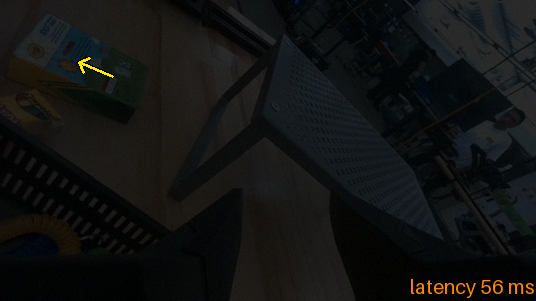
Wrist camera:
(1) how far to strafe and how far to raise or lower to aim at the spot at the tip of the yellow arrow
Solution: Adjust 18 centimeters left and 5 centimeters up.
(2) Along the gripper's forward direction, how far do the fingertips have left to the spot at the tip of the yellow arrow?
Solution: 16 centimeters forward.
